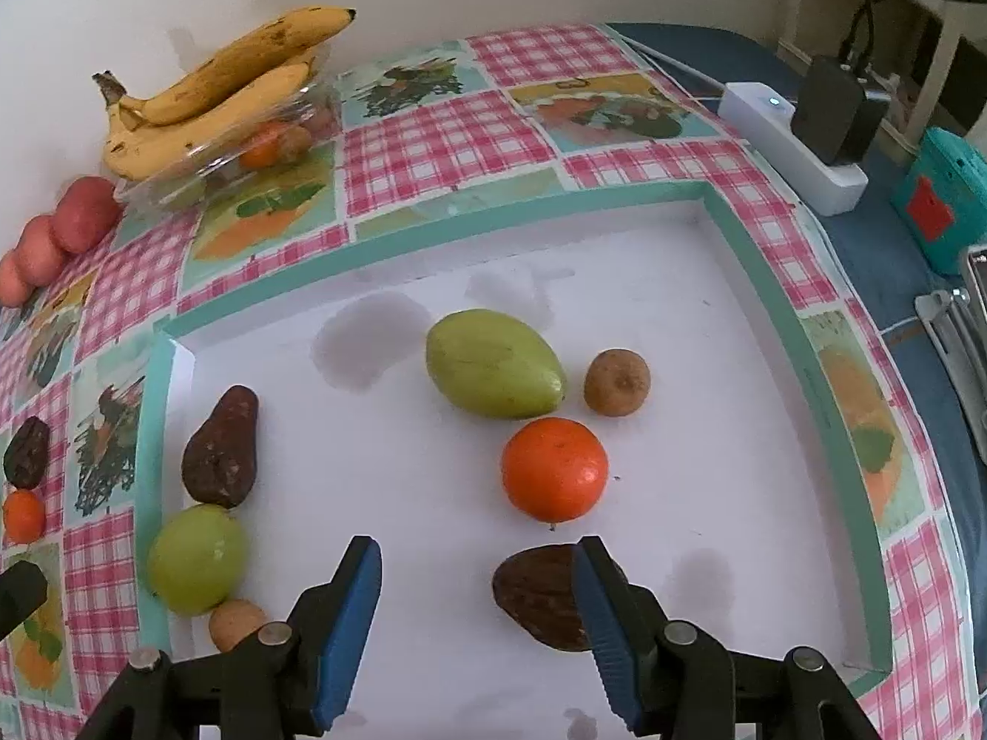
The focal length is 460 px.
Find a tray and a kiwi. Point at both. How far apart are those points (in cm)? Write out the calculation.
Tray: pixel (445, 236), depth ≈ 19.3 cm
Kiwi: pixel (615, 382), depth ≈ 15.6 cm
Offset in the image plane ≈ 9.5 cm
Depth offset = 19.3 - 15.6 = 3.7 cm
Straight-line distance = sqrt(offset in the image plane^2 + depth offset^2) = sqrt(9.5^2 + 3.7^2) = 10.2 cm
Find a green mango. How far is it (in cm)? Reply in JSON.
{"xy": [493, 362], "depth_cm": 15.1}
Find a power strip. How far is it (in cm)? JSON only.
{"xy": [788, 142], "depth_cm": 18.9}
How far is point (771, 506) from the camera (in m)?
0.151
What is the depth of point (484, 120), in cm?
24.9
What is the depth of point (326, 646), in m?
0.072
